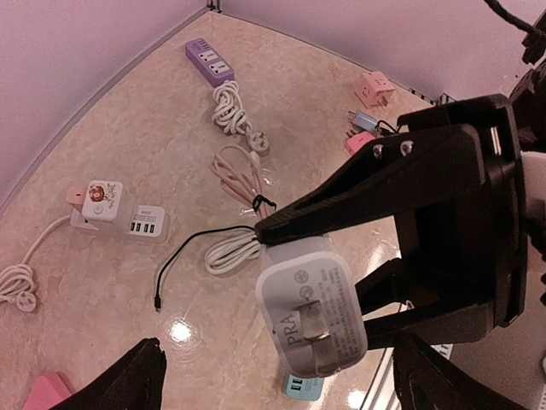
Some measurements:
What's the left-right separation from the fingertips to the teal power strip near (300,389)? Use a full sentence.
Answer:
To be in line with the teal power strip near (300,389), the fingertips should slide 3.5 cm right.
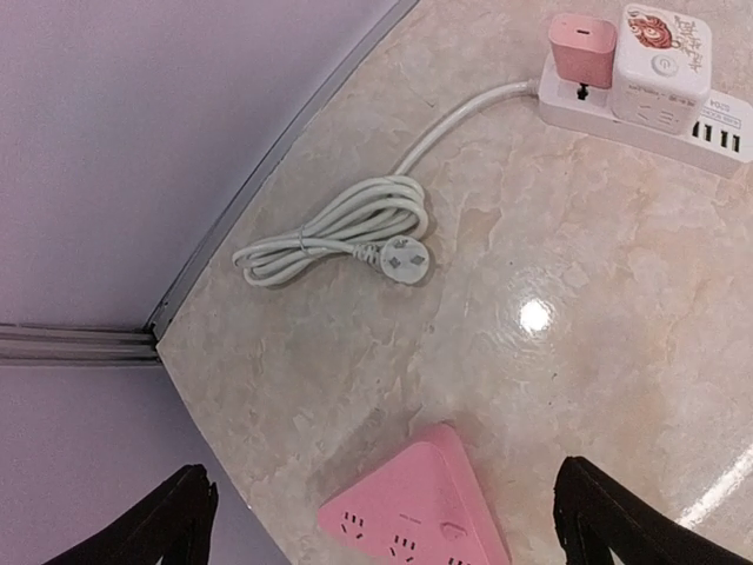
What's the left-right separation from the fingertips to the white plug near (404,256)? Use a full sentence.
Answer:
To be in line with the white plug near (404,256), the fingertips should slide 1.8 cm right.
